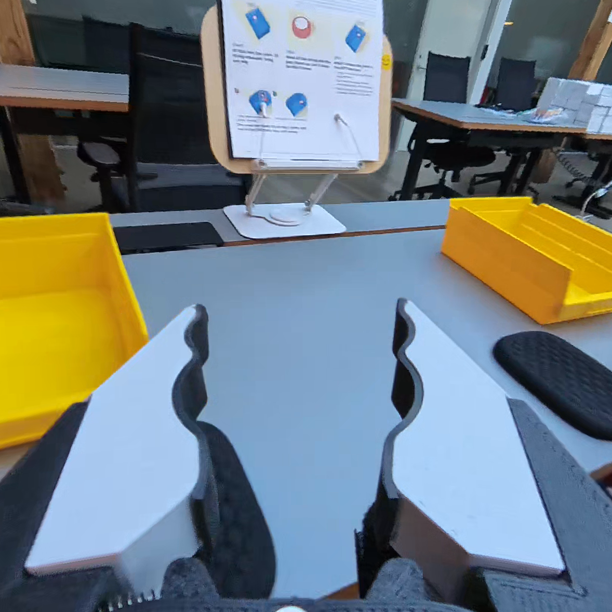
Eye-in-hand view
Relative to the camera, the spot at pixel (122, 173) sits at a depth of 1530 millimetres.
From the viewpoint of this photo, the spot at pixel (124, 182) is 1562 millimetres away.
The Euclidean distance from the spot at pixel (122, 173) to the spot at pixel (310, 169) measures 1045 millimetres.
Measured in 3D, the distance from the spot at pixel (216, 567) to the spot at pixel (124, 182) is 1549 millimetres.
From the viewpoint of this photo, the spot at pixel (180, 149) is 1497 millimetres away.
